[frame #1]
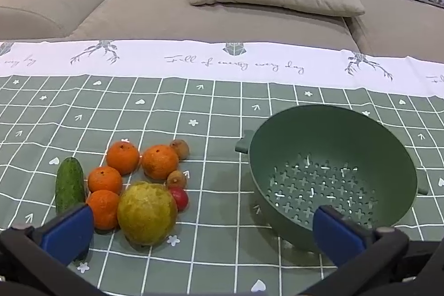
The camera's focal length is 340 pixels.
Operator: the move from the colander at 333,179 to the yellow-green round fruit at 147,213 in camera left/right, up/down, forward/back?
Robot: 230 mm left, 16 mm down, 101 mm back
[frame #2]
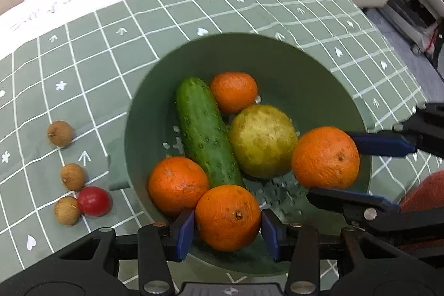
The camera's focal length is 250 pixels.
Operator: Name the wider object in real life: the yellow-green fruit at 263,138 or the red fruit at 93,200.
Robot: The yellow-green fruit
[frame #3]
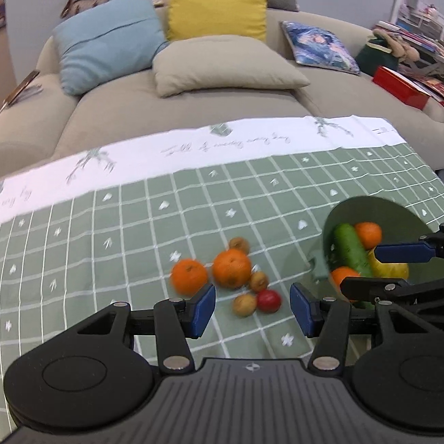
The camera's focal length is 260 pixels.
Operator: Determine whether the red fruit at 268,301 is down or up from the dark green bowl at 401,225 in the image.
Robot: Down
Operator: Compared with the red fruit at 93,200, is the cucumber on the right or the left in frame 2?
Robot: Right
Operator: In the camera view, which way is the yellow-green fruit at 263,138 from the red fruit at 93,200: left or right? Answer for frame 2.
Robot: Right
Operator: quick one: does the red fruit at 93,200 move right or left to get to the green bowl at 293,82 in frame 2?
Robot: Right
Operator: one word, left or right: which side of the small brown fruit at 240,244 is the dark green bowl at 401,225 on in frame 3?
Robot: Right
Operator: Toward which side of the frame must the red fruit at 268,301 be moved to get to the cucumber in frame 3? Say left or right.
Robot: Right
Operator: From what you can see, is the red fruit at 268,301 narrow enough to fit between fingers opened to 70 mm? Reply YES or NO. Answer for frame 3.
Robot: YES
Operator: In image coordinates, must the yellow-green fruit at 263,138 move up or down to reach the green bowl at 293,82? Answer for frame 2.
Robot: Up
